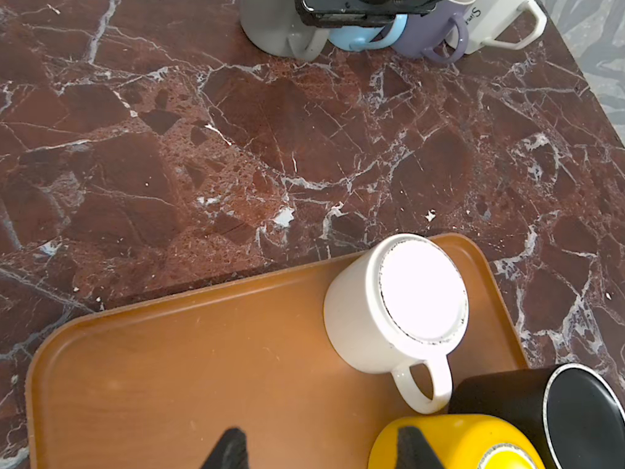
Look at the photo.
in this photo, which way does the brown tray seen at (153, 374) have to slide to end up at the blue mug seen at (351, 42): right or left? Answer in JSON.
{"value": "right"}
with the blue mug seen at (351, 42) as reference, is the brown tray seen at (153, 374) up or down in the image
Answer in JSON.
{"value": "down"}
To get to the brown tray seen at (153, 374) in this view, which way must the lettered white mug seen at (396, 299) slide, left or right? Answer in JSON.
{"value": "left"}
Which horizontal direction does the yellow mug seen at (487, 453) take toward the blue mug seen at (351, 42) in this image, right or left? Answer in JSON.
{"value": "left"}
